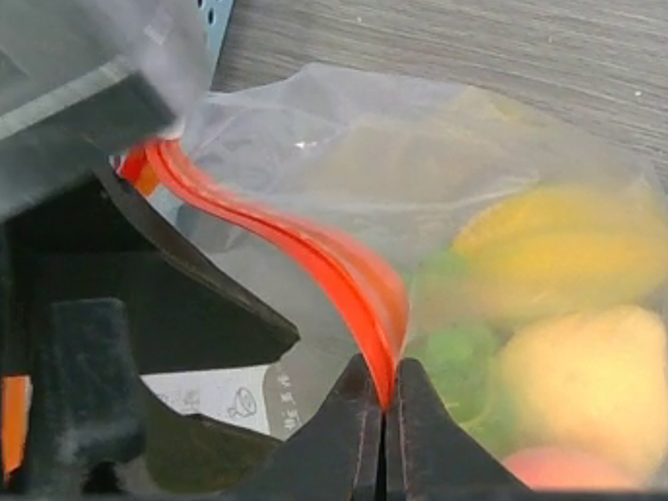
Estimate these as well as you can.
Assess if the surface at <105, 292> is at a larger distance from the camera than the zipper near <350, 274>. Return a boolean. True
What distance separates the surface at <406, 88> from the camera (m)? 0.401 meters.
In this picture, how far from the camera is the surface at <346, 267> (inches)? 4.8 inches.
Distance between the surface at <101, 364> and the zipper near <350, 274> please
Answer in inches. 1.6 inches.
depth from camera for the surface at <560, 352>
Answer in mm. 290 millimeters.
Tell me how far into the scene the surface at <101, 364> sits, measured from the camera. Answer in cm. 10.3 centimeters.
